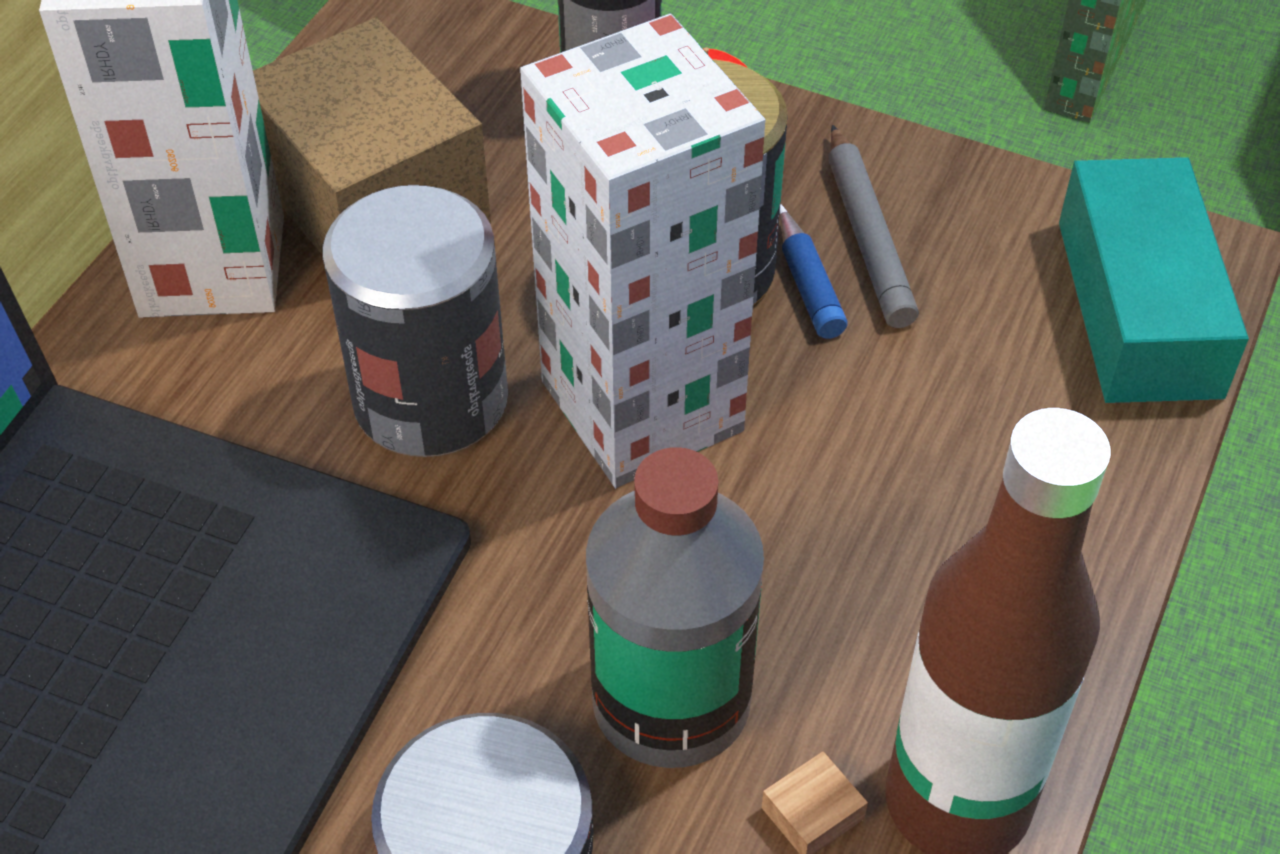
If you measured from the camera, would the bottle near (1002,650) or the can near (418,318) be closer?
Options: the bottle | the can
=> the bottle
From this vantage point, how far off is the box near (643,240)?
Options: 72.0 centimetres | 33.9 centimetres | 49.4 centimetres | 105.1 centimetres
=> 72.0 centimetres
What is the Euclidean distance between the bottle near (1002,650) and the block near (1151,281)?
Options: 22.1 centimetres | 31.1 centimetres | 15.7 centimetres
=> 31.1 centimetres
